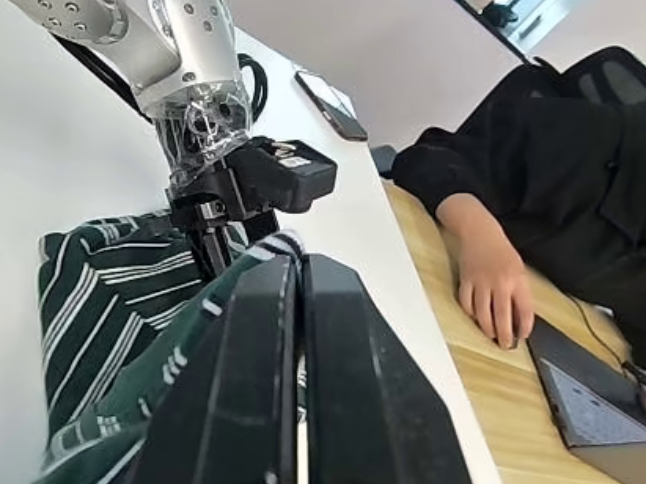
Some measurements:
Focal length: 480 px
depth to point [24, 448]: 23 cm
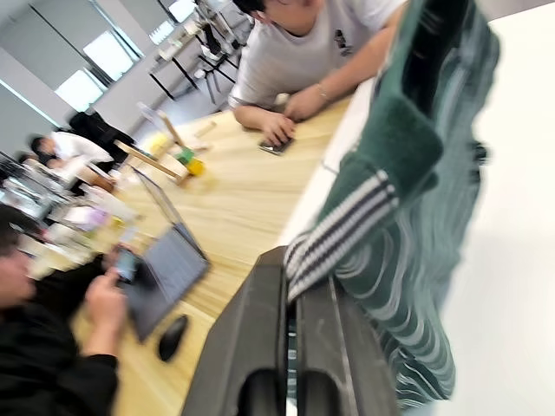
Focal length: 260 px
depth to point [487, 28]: 12 cm
